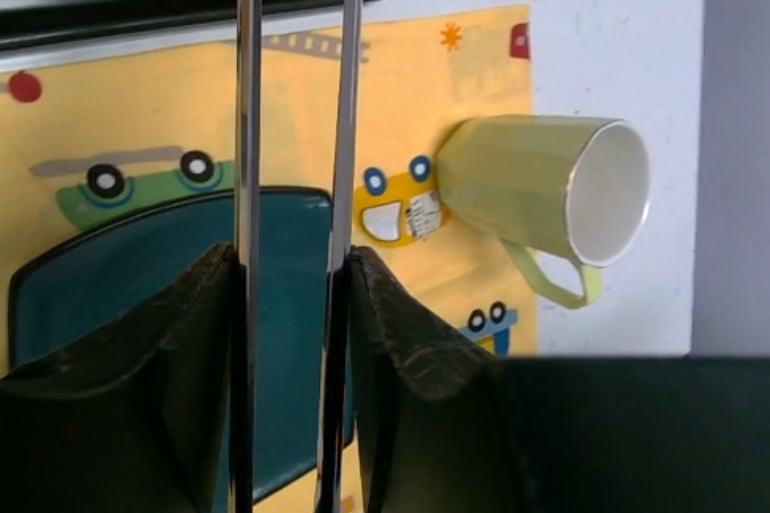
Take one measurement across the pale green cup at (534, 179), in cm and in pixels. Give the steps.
Physical span: about 12.5 cm
Opposite edges: (454, 131), (633, 239)
Span in pixels = sqrt((633 - 454)^2 + (239 - 131)^2) = 209 px
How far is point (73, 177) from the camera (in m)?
0.291
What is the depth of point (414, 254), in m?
0.418
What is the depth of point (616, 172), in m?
0.351
